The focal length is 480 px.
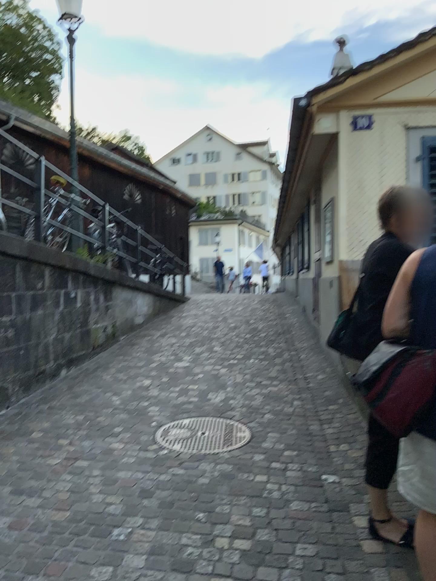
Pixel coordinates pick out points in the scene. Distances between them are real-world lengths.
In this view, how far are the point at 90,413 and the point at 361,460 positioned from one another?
2257mm

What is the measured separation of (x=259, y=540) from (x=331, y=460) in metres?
1.07

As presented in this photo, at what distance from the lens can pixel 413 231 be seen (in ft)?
7.27

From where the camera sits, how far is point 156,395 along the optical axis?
468 centimetres

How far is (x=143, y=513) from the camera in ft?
8.39

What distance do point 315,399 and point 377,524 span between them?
7.31 feet

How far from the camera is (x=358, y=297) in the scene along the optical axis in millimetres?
2281

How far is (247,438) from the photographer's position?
3617 millimetres

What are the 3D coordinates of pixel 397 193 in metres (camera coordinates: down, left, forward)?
(-0.42, -0.83, 2.23)

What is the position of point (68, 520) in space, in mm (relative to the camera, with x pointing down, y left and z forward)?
(1214, 767, 2484)

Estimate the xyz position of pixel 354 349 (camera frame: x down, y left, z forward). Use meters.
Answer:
(0.32, -0.67, 2.37)

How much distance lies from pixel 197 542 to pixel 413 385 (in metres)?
1.36

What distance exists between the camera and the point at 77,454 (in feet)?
10.9

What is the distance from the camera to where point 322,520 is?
250 cm

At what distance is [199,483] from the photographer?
114 inches

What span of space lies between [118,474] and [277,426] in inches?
54.7

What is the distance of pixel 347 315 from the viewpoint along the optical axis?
2.34 metres
